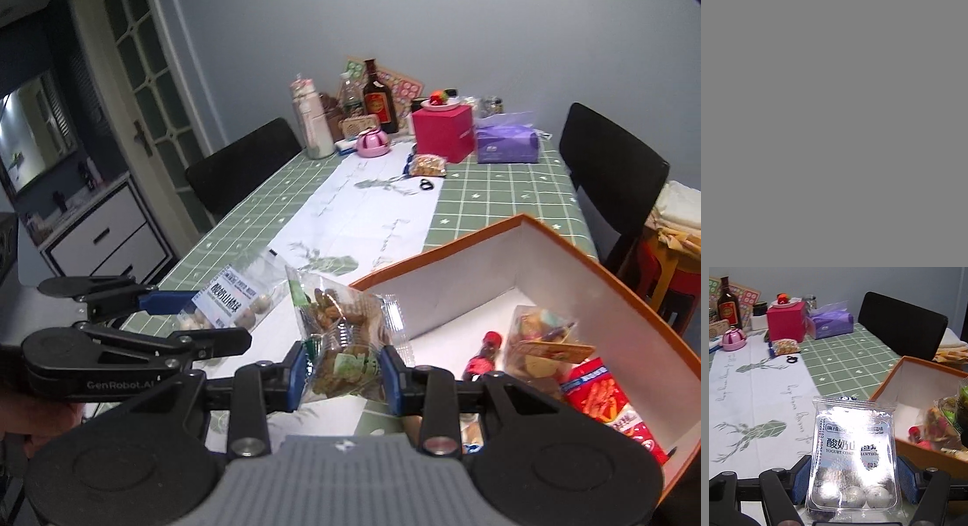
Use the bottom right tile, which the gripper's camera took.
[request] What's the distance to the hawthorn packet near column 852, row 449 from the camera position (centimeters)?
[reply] 14.7
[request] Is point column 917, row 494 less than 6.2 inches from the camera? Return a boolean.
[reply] true
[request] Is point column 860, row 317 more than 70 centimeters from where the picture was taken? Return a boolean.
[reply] true
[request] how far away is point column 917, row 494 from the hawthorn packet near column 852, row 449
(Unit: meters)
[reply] 0.059
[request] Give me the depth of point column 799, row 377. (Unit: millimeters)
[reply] 574
